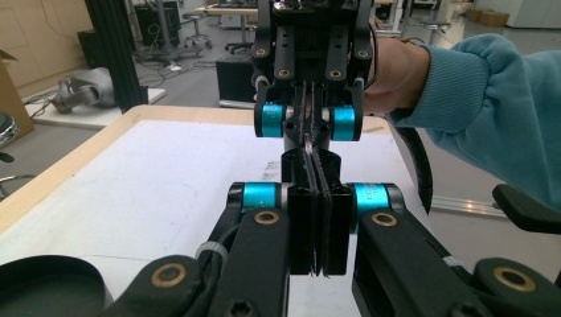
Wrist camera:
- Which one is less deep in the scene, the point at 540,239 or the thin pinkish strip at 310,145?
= thin pinkish strip at 310,145
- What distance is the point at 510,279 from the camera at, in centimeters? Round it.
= 6
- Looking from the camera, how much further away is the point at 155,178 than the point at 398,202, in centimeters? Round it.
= 34
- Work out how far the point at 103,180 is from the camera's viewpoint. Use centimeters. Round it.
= 42
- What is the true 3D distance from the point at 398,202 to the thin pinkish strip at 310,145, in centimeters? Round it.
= 3
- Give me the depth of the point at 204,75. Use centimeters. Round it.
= 301
